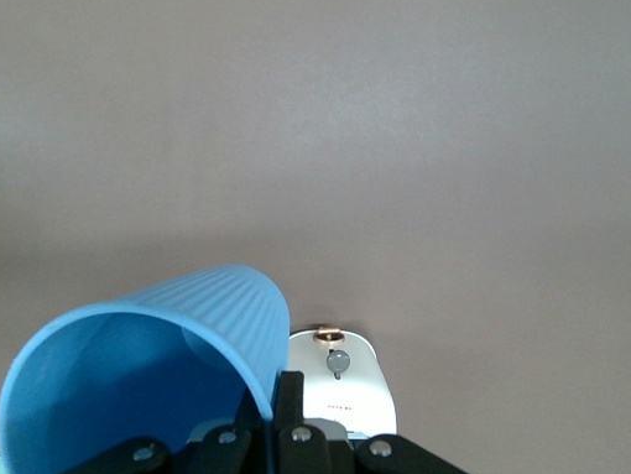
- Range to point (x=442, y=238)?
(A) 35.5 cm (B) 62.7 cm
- B
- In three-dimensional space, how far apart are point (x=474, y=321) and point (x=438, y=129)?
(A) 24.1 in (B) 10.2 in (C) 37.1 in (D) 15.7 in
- B
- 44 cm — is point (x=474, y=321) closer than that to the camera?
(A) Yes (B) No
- B
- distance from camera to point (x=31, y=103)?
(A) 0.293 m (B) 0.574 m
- B
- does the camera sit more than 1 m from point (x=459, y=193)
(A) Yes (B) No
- B
